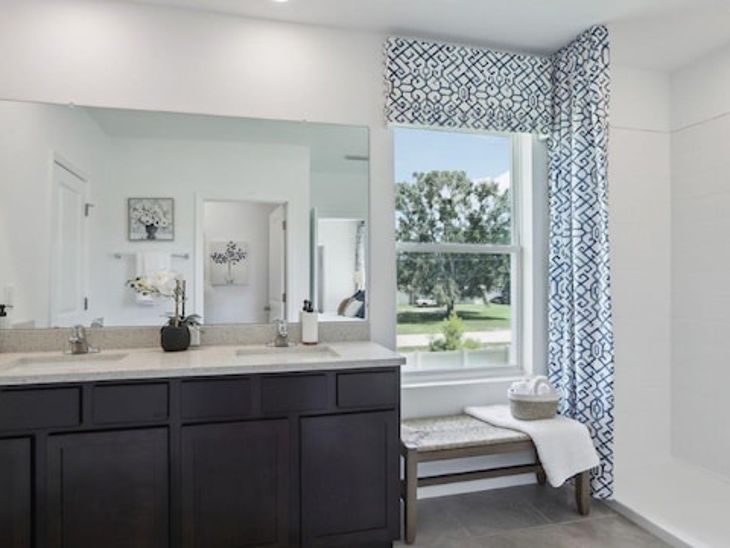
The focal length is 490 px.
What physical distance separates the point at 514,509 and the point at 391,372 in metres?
1.23

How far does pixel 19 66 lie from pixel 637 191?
3.60 metres

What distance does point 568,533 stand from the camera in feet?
8.23

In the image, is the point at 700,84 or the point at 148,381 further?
the point at 700,84

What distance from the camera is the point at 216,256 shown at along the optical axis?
258cm

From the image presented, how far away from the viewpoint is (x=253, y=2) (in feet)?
8.01

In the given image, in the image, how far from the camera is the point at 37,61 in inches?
91.1

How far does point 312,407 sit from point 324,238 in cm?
97

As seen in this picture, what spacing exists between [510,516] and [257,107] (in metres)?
2.59

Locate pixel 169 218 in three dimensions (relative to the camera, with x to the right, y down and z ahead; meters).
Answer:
(-1.01, -0.29, 2.51)

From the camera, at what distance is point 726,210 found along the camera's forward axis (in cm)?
303

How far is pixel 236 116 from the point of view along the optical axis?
2581 mm

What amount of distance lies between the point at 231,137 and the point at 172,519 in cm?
183

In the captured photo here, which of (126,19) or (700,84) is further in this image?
(700,84)

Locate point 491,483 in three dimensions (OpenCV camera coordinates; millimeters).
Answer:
(773, 1278, 3033)

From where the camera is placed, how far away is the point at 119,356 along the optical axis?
2.29m

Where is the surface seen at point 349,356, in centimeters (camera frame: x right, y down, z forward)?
(-8, 38, 225)

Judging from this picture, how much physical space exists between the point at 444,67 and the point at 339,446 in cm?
212

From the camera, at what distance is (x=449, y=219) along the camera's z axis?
3.15 m

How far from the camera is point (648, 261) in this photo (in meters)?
3.28

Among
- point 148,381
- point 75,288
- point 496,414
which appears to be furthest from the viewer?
point 496,414

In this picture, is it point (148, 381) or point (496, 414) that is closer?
point (148, 381)

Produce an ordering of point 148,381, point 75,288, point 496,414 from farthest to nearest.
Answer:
point 496,414, point 75,288, point 148,381
